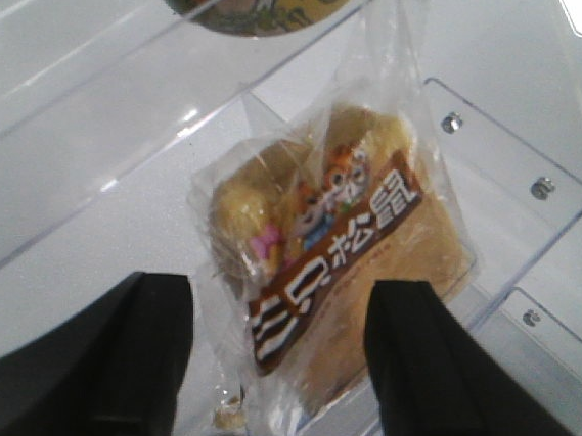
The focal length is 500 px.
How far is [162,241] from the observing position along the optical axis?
32.9 cm

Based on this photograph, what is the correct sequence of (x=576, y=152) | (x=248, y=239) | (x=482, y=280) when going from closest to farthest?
(x=248, y=239) < (x=482, y=280) < (x=576, y=152)

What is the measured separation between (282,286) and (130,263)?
0.728 ft

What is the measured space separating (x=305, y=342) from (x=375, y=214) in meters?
0.04

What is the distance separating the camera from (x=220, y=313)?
0.581ft

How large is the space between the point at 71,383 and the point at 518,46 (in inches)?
15.95

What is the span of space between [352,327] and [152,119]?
27.5cm

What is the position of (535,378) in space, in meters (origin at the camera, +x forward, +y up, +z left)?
(0.279, -0.086, -0.132)

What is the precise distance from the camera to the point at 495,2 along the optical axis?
409 mm

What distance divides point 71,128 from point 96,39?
9.3cm

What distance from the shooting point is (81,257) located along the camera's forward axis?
0.33 meters

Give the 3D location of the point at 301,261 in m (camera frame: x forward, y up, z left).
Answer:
(0.125, -0.011, -0.003)

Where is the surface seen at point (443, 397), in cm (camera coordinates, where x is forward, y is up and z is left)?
(7.9, -2.7, -2.3)

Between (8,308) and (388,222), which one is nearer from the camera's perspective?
(388,222)

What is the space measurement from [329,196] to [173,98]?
286 mm

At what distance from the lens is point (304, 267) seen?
4.96 inches

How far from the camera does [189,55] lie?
1.308 feet

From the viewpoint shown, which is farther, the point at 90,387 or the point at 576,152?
the point at 576,152

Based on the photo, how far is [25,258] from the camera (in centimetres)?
32.8

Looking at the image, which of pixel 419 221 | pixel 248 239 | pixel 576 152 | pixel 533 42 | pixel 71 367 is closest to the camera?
pixel 71 367

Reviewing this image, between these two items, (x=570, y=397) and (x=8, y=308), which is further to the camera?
(x=8, y=308)

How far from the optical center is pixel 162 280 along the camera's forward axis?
0.11 m

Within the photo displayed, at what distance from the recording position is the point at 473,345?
9.1 centimetres
